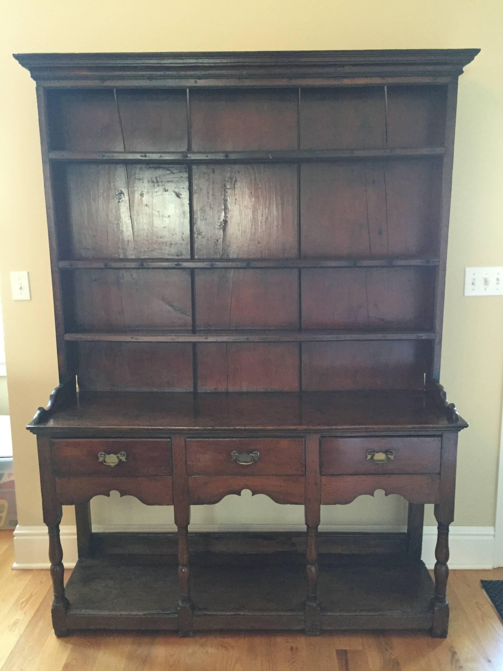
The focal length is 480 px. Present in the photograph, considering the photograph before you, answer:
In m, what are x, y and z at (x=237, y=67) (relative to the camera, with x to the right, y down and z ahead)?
(-0.05, -0.91, 1.65)

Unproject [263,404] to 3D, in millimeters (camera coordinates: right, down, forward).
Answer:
(47, 259, 1818)

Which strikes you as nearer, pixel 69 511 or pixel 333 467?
pixel 333 467

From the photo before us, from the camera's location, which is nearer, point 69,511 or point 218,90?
point 218,90

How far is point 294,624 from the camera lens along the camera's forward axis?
1.74 meters

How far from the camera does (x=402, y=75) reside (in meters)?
1.67

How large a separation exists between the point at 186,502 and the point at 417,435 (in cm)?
82

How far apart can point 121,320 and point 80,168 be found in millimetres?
614

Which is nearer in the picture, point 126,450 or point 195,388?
point 126,450

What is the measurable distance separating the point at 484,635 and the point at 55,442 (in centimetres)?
169

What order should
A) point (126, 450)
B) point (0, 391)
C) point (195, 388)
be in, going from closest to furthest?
point (126, 450), point (195, 388), point (0, 391)

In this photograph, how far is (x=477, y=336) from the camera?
79.9 inches

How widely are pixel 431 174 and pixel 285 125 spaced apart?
59cm

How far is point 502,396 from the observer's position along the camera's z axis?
206cm

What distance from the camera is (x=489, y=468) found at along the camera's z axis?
210 centimetres

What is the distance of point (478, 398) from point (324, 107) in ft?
4.42

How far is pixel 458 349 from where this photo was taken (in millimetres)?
2041

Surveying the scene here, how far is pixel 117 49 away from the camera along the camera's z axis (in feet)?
6.15

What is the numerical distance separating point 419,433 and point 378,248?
735 mm

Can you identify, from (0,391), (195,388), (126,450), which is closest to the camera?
(126,450)

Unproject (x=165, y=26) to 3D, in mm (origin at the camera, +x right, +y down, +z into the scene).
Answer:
(-329, -1188, 1863)

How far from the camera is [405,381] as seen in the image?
1976mm

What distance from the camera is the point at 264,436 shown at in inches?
63.9
